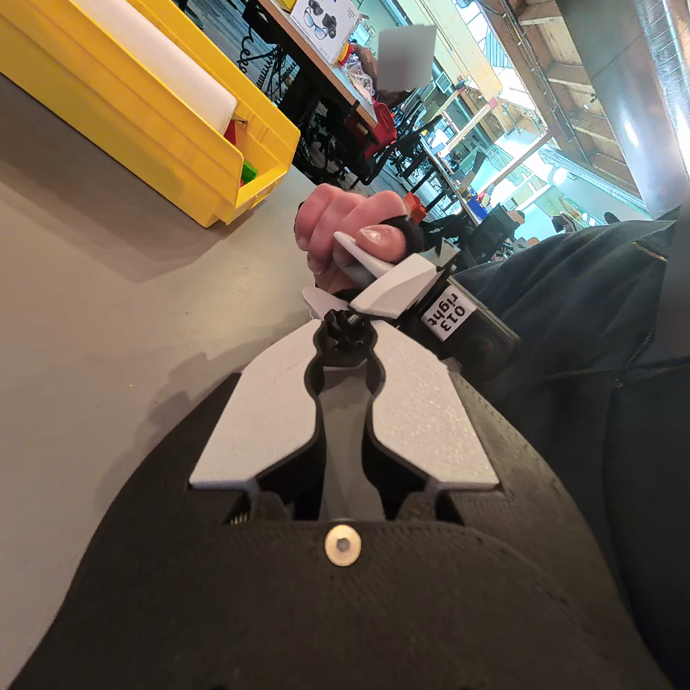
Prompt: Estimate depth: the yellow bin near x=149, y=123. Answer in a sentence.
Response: The yellow bin near x=149, y=123 is at a depth of 26.5 centimeters.

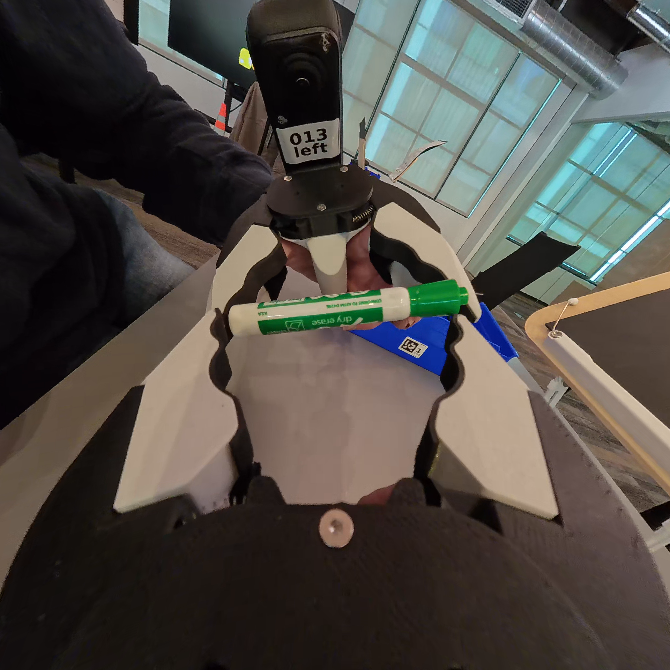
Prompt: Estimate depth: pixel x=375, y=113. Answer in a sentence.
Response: Pixel x=375, y=113 is at a depth of 427.1 centimeters.

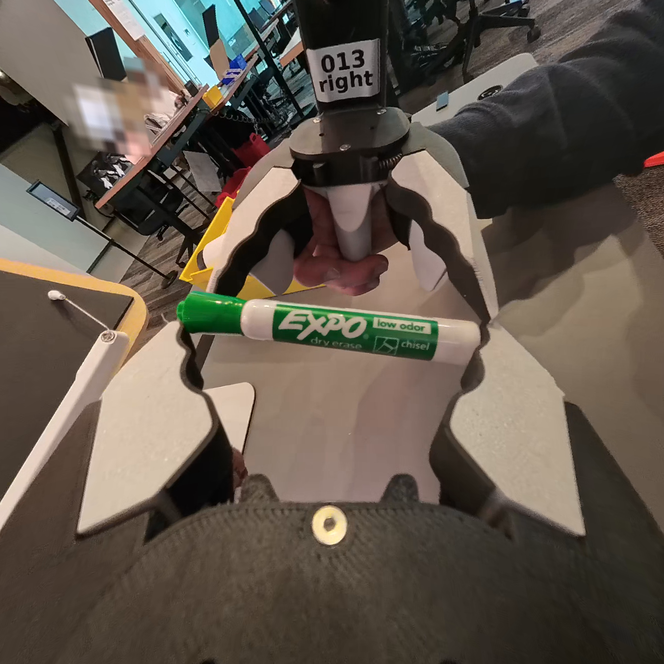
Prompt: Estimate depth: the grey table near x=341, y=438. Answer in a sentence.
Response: The grey table near x=341, y=438 is at a depth of 28.2 centimeters.

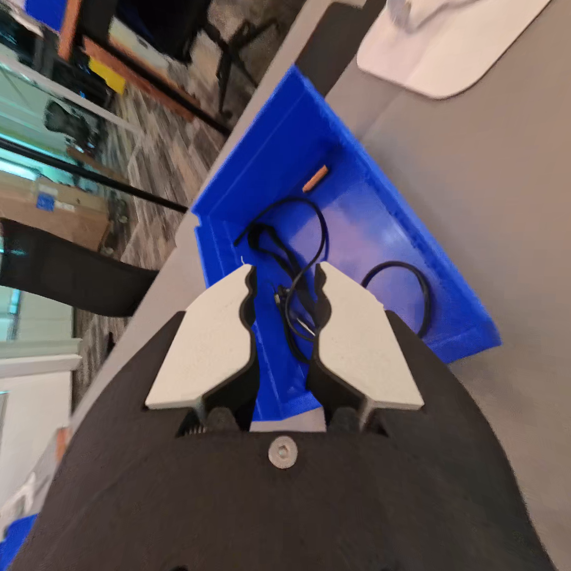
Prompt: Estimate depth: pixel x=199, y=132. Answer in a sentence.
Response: Pixel x=199, y=132 is at a depth of 216.0 centimeters.

